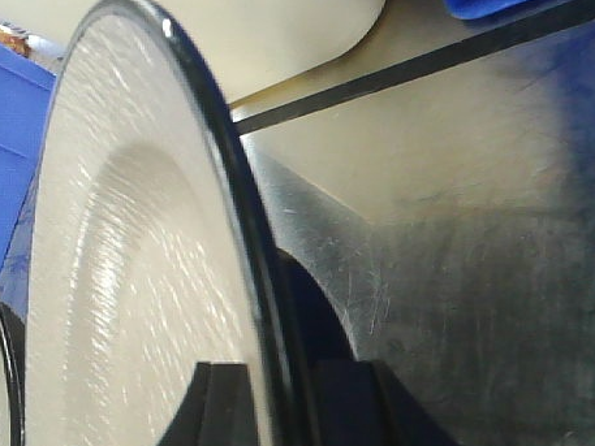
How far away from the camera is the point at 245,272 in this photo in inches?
3.79

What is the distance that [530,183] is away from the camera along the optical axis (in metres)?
0.301

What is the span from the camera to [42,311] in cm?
23.5

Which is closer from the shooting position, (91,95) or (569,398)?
(91,95)

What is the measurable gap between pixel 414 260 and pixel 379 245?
27 mm

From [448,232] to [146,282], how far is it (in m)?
0.179

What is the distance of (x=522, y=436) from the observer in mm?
260

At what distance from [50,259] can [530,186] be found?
0.211 meters

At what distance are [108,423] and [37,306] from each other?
57 millimetres

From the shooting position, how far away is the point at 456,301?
0.305 meters

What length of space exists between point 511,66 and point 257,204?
276 mm

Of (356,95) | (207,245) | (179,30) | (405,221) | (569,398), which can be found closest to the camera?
(179,30)

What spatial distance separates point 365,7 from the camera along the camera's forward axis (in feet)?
1.330

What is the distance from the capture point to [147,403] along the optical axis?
0.625 feet

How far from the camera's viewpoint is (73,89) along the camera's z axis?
19.5cm

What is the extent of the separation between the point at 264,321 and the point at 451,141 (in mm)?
274

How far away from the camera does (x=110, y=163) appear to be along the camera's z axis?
194mm

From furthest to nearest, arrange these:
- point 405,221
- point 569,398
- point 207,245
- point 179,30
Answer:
1. point 405,221
2. point 569,398
3. point 207,245
4. point 179,30

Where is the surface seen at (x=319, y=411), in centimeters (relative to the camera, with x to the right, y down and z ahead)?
(0.3, 2.7, 9.2)

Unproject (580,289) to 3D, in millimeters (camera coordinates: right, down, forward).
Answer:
(116, 27, 266)

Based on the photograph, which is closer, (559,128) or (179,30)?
(179,30)

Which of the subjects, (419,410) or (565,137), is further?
(565,137)

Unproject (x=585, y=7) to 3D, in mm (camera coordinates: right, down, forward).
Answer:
(138, -104, 316)
